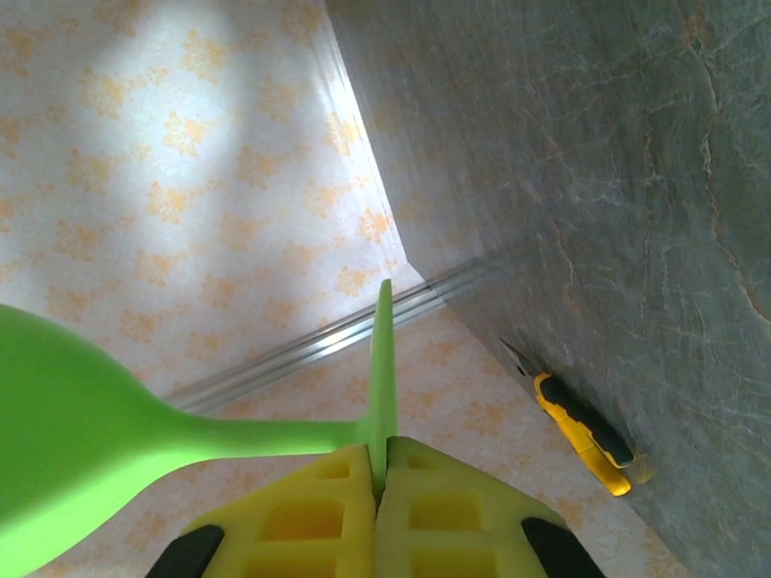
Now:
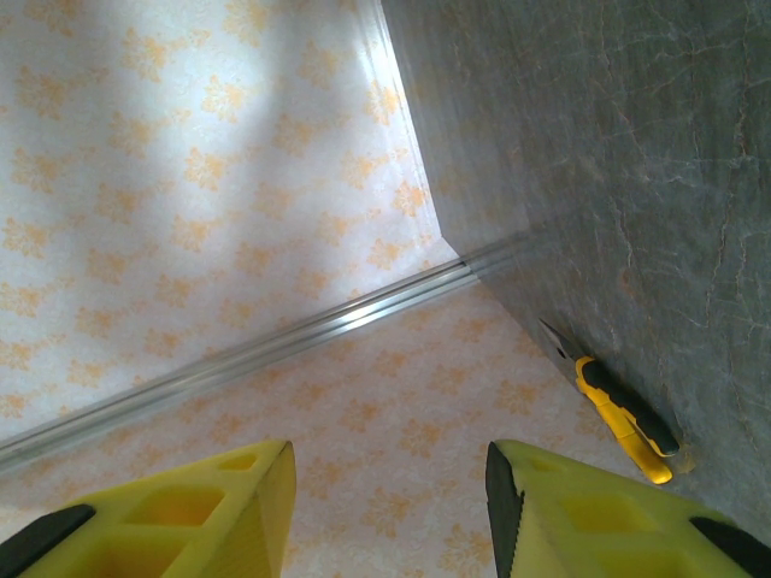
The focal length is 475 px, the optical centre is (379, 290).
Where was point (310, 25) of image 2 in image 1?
[267, 62]
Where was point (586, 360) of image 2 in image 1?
[543, 377]
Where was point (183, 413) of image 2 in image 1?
hidden
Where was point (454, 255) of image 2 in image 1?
[420, 280]
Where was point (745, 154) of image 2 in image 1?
[655, 174]
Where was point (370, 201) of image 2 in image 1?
[334, 229]
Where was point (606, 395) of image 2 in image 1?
[564, 410]
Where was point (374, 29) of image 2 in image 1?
[330, 64]
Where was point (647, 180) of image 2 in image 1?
[578, 200]
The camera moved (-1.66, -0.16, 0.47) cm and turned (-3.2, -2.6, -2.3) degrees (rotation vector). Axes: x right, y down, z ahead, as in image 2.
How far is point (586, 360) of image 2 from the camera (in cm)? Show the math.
Same point in image 1: (543, 377)
Lens distortion: small
Corrected for the turn = (543, 377) rotated by (3.2, 2.6, 2.3) degrees = (563, 358)
Parallax in x = 563 - 586 = -23 px
Pixels from centre = 563 - 379 = 184 px
Depth = (focal length * move right - pixels from centre * move ahead) / parallax = (475 * (-1.66) - 184 * 0.47) / (-23) = (-788.5 - 86.48) / (-23) = -874.98 / (-23) = 38.0 cm
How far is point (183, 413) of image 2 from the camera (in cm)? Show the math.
Same point in image 1: hidden, so can't triangulate
Depth ~ 71.4 cm
